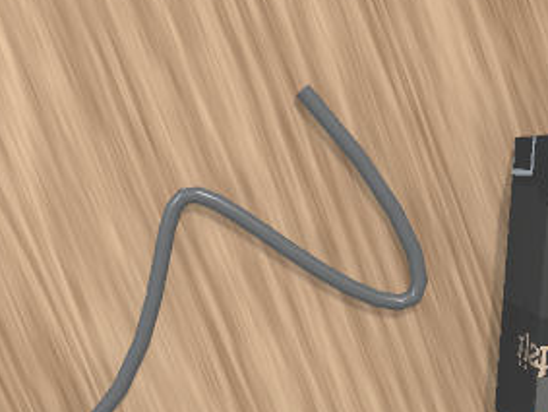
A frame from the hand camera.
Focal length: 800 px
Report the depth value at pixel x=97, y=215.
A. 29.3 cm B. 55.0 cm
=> A
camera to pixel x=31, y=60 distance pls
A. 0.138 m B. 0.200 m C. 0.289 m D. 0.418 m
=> C
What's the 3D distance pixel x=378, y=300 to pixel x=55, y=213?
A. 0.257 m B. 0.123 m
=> B
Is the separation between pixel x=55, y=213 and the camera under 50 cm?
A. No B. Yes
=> B
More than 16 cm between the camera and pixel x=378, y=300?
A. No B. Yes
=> B
